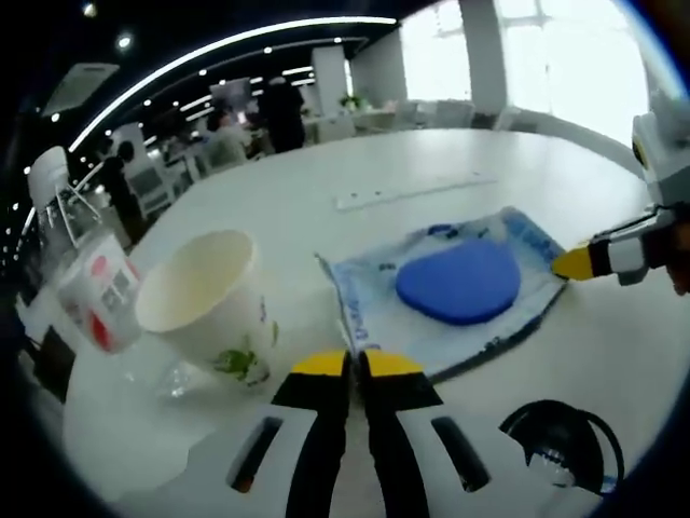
A string stretched from pixel <360, 304> to pixel <391, 277> would measure 33 mm.
From the camera's viewpoint, the closer of pixel <508, 176> and pixel <505, 332> is pixel <505, 332>.
Measured from the camera, the closer of pixel <391, 277> and pixel <161, 195> is pixel <391, 277>.
The depth of pixel <332, 314> is 158 mm.
